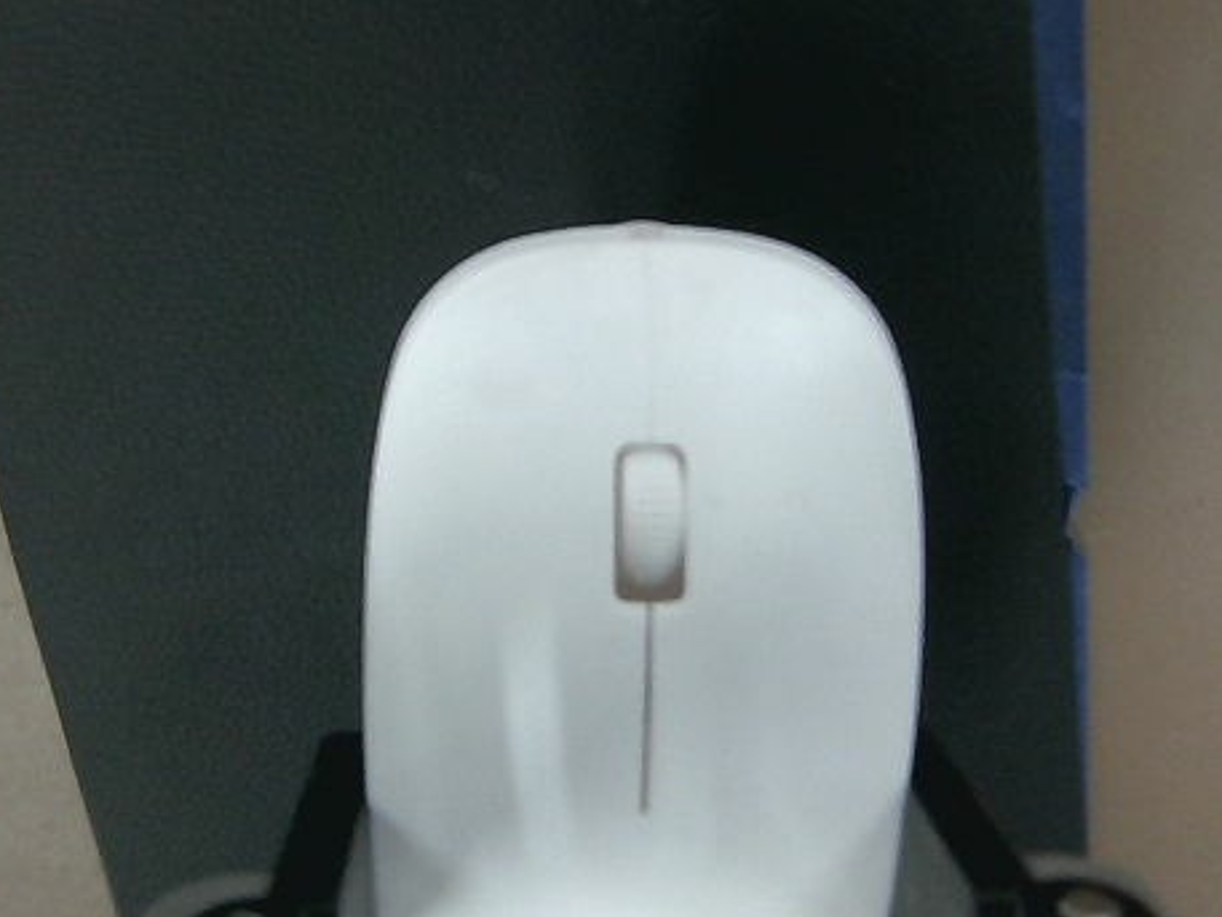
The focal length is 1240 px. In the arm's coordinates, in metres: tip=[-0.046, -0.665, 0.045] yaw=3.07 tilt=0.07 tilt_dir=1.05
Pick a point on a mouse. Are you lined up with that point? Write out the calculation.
Mouse: pixel (645, 549)
Where the gripper would land: (621, 789)
Error right in the image: about 0.002 m
Error up in the image: about 0.042 m
Image right, in the arm's axes = (cos(yaw), sin(yaw)) = (cos(3.07), sin(3.07)) = (-0.997, 0.072)
Image up, in the arm's axes = (-sin(yaw), cos(yaw)) = (-0.072, -0.997)
Move = error right * image right + error up * image up = 0.002 * (-0.997, 0.072) + 0.042 * (-0.072, -0.997) = (-0.005, -0.042) m
Target = tip + move = (-0.046, -0.665) + (-0.005, -0.042) = (-0.051, -0.707) m
Length of the move = sqrt((-0.005)^2 + (-0.042)^2) = 0.042 m
Lined up (within 0.02 m)? 0.042 >= 0.02, so no
